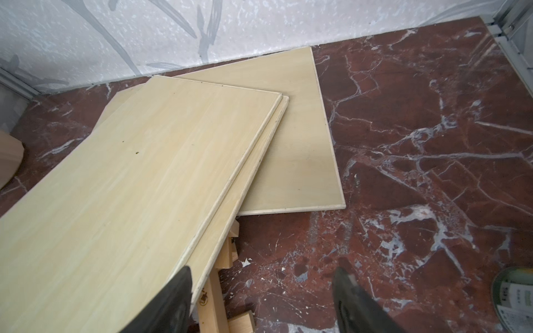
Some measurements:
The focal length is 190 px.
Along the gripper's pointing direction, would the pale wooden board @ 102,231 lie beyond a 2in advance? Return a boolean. true
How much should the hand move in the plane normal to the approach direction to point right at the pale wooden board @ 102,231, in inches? left 7.3, then down 2.9
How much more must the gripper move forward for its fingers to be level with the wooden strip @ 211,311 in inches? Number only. 2.2
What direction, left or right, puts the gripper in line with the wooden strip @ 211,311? left
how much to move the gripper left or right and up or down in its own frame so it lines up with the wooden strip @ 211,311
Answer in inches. left 2.2, then down 5.5
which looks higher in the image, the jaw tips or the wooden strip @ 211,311 the jaw tips
